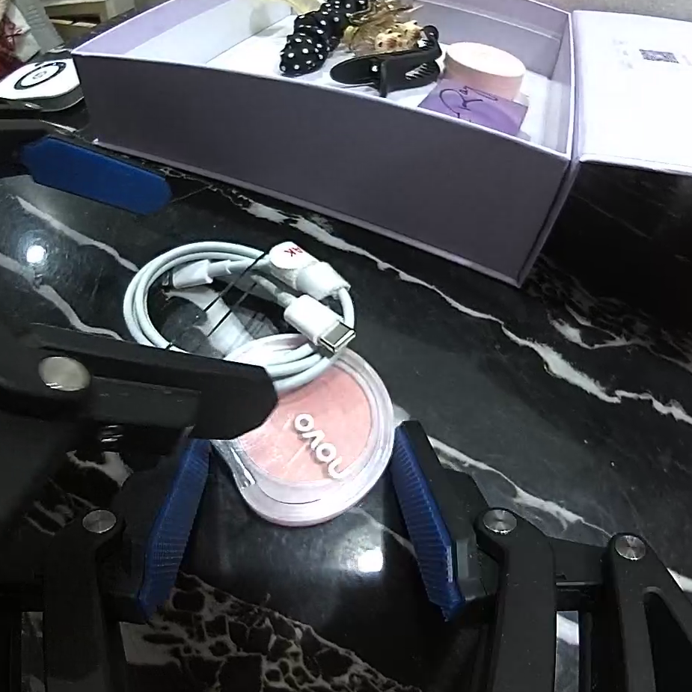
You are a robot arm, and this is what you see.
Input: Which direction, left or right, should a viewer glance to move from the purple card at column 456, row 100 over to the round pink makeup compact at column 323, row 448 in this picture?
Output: Left.
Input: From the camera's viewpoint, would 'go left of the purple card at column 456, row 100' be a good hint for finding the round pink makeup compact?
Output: Yes.
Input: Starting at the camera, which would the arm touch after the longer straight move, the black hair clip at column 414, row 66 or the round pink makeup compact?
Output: The black hair clip.
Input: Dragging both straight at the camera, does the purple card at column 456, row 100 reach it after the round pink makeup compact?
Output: Yes.
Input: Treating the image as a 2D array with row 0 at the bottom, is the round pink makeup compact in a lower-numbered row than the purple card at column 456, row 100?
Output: Yes.
